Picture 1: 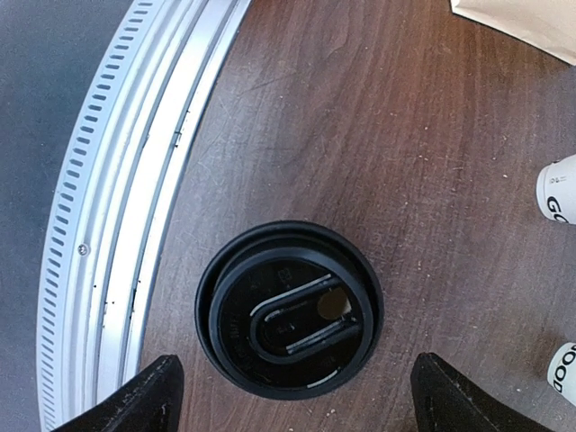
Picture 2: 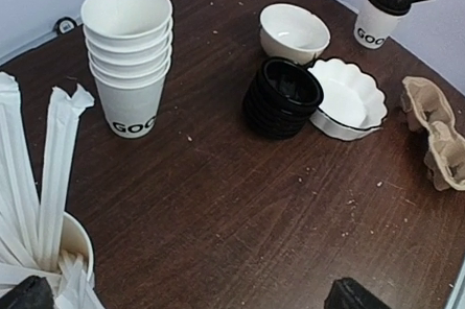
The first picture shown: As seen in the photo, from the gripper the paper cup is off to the right.
